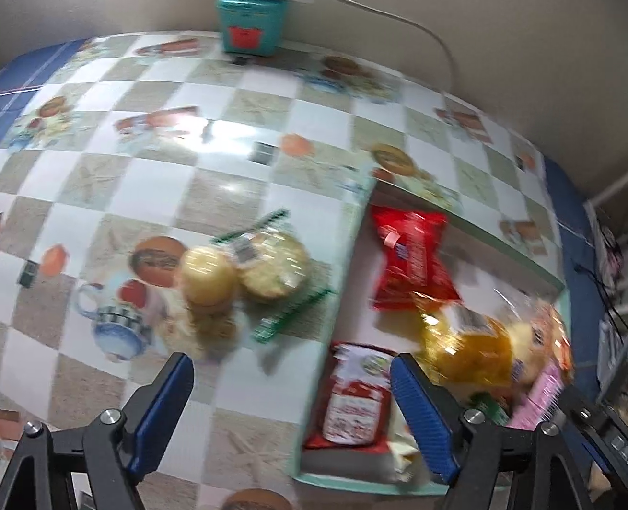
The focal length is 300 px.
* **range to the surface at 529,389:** 20 cm
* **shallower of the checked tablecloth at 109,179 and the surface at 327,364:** The surface at 327,364
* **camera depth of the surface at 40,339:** 15 cm
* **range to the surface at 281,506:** 15 cm
